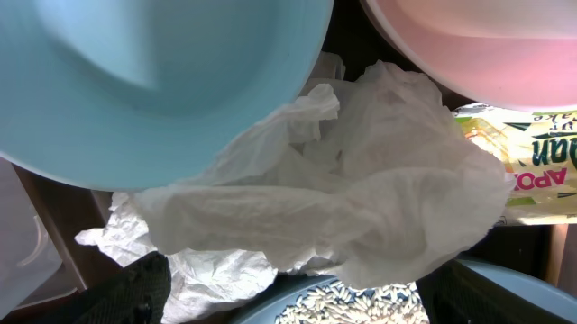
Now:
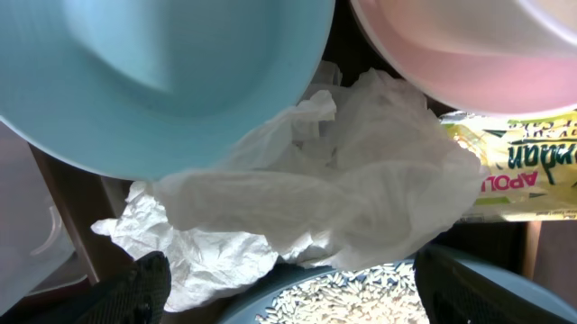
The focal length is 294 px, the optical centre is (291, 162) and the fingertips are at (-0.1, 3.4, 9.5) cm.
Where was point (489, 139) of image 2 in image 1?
[511, 132]
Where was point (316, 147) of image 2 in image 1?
[318, 150]
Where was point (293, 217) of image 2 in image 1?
[294, 236]
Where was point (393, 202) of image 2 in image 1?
[407, 216]
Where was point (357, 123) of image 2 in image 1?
[364, 124]
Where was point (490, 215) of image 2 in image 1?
[514, 218]
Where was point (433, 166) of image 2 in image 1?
[450, 171]
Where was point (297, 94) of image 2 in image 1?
[294, 89]
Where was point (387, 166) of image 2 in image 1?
[400, 176]
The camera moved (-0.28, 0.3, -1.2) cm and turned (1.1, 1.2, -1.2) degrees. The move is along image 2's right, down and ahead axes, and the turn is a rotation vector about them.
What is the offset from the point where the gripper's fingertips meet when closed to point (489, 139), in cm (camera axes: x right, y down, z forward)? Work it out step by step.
Match in image 1: (511, 132)
Lens distortion: small
Corrected for the turn = (511, 132) rotated by (-1.1, -1.2, 1.2) degrees = (502, 143)
Disparity in x = 502 - 489 = 13 px
Pixels from centre = 502 - 291 = 211 px
Depth = (focal length × move right - pixels from centre × move ahead) / disparity = (294 × (-0.28) - 211 × (-1.2)) / 13 = (-82.32 - (-253.2)) / 13 = 170.88 / 13 = 13.1 cm
Right of the camera = (x - centre x) × depth / focal length = (489 - 291) × 13.1 / 294 = 8.8 cm
Down from the camera = (y - centre y) × depth / focal length = (139 - 162) × 13.1 / 294 = -1.0 cm
From the fingertips = (right, down, depth) - fingertips = (8.8, -1.0, 13.1) - (-0.1, 3.4, 9.5) = (8.9, -4.4, 3.6) cm
Is that point where the fingertips would close? no
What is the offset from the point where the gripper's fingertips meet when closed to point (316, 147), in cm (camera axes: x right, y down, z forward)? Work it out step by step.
Match in image 1: (318, 150)
Lens distortion: small
Corrected for the turn = (318, 150) rotated by (-1.1, -1.2, 1.2) degrees = (312, 156)
Disparity in y = 156 - 147 = 9 px, too small to triangulate
Estimated depth ≈ 10.4 cm
Right of the camera = (x - centre x) × depth / focal length = (316 - 291) × 10.4 / 294 = 0.9 cm
Down from the camera = (y - centre y) × depth / focal length = (147 - 162) × 10.4 / 294 = -0.5 cm
From the fingertips = (right, down, depth) - fingertips = (0.9, -0.5, 10.4) - (-0.1, 3.4, 9.5) = (1.0, -3.9, 0.9) cm
Is that point where the fingertips would close? no
